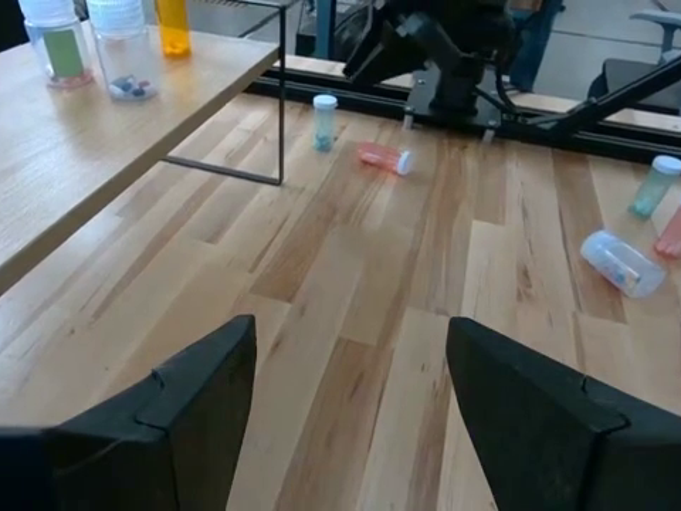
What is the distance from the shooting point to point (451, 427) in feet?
0.982

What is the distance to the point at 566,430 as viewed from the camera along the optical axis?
0.217ft

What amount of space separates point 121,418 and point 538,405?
61 mm

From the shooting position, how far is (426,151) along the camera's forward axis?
1.893 ft

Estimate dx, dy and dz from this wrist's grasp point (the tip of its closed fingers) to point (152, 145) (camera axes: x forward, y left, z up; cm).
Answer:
(15.0, 11.3, 8.3)

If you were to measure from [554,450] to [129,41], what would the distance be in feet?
1.048

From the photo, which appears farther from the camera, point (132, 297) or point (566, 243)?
point (566, 243)

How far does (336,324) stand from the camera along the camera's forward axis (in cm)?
35.7

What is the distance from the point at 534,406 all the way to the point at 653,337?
14.60 inches

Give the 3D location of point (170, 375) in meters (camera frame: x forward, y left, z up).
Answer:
(0.072, 0.027, -0.019)

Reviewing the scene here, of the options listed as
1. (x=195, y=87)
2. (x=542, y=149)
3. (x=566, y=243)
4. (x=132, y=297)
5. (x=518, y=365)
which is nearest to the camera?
(x=518, y=365)

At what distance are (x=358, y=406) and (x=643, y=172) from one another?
49.1cm

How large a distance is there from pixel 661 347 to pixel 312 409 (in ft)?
0.908

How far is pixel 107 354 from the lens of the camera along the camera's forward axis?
0.319 m

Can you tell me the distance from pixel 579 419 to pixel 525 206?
1.549 ft

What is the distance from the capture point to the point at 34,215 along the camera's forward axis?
0.670ft

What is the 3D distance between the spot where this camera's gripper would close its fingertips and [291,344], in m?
0.237

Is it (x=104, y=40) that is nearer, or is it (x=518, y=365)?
(x=518, y=365)

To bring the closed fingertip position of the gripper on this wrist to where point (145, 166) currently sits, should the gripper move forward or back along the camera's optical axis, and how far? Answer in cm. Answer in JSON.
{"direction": "forward", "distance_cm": 14.6}

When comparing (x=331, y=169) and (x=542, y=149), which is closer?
(x=331, y=169)

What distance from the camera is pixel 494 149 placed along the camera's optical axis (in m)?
0.592

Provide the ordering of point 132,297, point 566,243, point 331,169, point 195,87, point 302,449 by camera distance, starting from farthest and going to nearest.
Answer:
point 331,169, point 566,243, point 132,297, point 195,87, point 302,449

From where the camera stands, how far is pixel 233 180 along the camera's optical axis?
0.497 meters

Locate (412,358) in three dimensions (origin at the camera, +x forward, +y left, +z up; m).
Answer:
(0.339, -0.052, -0.075)

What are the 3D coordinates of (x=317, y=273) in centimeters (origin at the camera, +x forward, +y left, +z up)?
(39.8, 2.1, -1.5)

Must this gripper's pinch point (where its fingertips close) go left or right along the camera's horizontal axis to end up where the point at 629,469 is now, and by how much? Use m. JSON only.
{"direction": "right", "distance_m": 0.030}

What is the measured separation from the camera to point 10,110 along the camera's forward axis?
0.915ft
